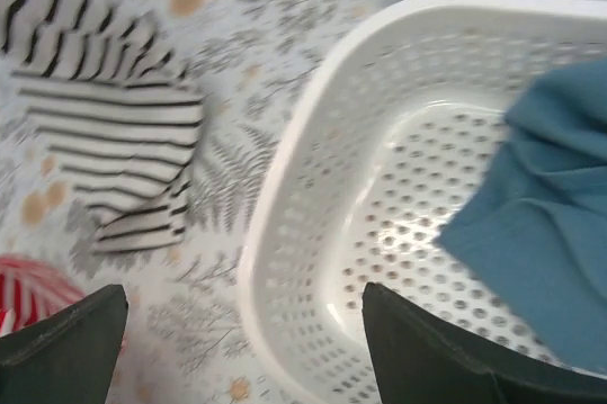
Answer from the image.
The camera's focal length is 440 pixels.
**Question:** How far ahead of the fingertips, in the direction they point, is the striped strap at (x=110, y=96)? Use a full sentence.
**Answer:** The approach depth from the fingertips to the striped strap at (x=110, y=96) is about 31.2 cm.

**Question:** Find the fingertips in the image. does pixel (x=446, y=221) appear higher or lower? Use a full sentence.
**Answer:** In the image, pixel (x=446, y=221) appears higher than the fingertips.

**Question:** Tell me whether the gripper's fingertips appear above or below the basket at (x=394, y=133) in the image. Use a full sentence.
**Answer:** In the image, the gripper's fingertips are below the basket at (x=394, y=133).

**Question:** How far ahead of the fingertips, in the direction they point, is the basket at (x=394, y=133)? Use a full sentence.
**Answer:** The approach depth from the fingertips to the basket is about 18.5 cm.

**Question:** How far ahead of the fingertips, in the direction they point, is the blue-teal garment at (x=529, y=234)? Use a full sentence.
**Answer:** The approach depth from the fingertips to the blue-teal garment is about 8.4 cm.

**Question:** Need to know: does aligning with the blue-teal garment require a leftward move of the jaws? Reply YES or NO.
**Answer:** NO

